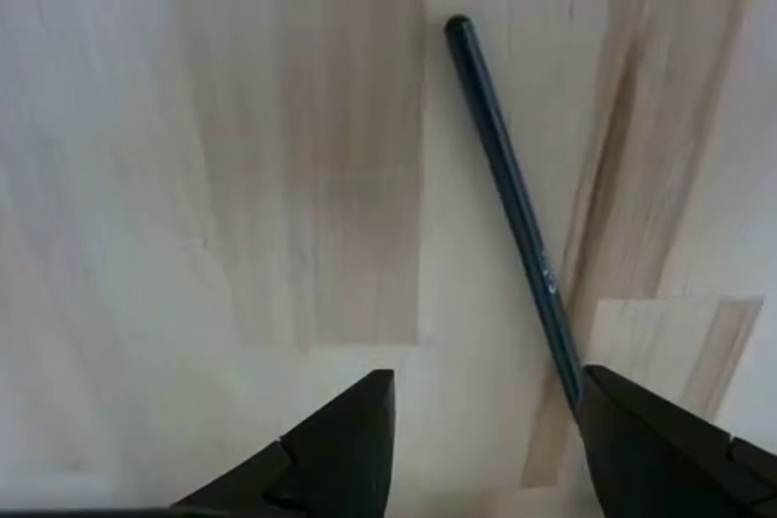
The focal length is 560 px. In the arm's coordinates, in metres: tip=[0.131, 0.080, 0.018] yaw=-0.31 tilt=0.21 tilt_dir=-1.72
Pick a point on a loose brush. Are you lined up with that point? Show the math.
Loose brush: pixel (509, 190)
Spot straight below the gripper: (482, 293)
Gap right in the picture ≈ 0.004 m
Gap up in the picture ≈ 0.030 m
Picture right, in the arm's axes = (cos(yaw), sin(yaw)) = (cos(-0.31), sin(-0.31)) = (0.952, -0.305)
Picture up, in the arm's axes = (-sin(yaw), cos(yaw)) = (0.305, 0.952)
Move = gap right × picture right + gap up × picture up = 0.004 × (0.952, -0.305) + 0.030 × (0.305, 0.952) = (0.013, 0.027) m
New position = tip + move = (0.131, 0.080) + (0.013, 0.027) = (0.144, 0.107) m
Distance to move = √(0.013² + 0.027²) = 0.030 m
Lined up (within 0.02 m)? 0.030 ≥ 0.02, so no
